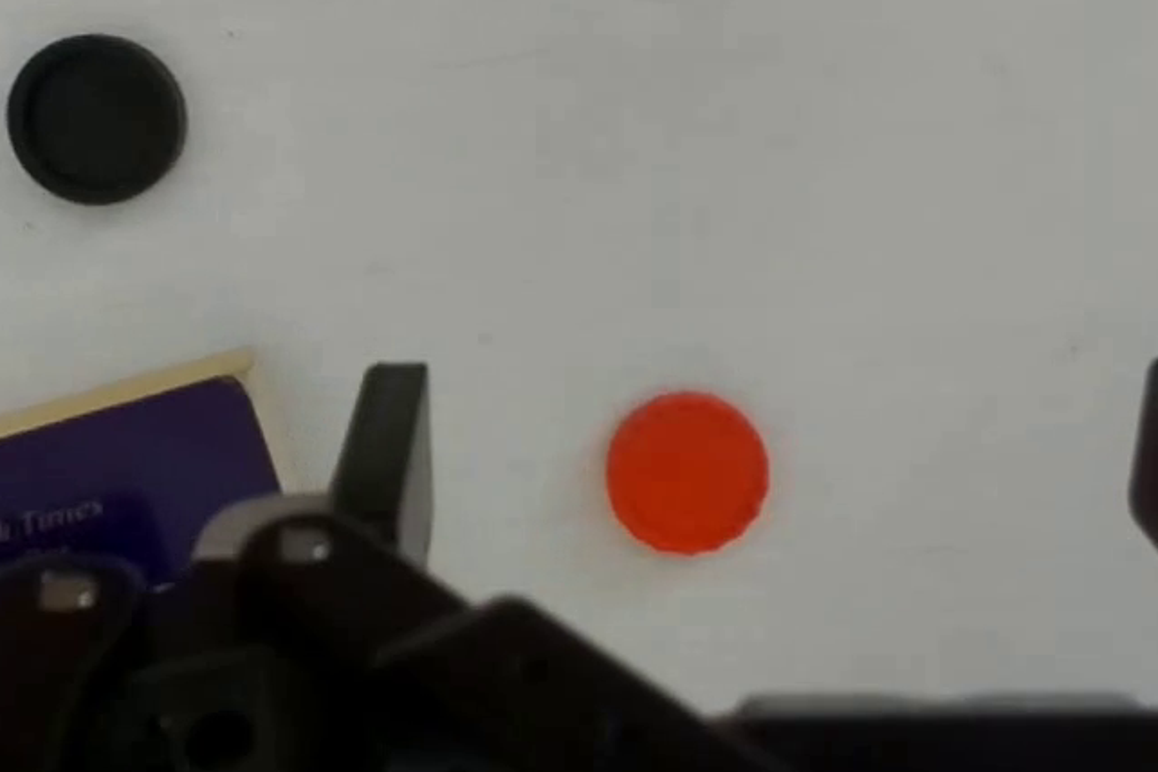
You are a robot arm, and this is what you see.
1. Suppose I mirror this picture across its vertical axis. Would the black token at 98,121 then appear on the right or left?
Right
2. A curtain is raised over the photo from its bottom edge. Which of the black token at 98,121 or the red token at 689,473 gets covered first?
The red token
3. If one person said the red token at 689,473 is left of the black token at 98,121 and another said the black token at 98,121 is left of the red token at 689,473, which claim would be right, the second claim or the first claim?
The second claim
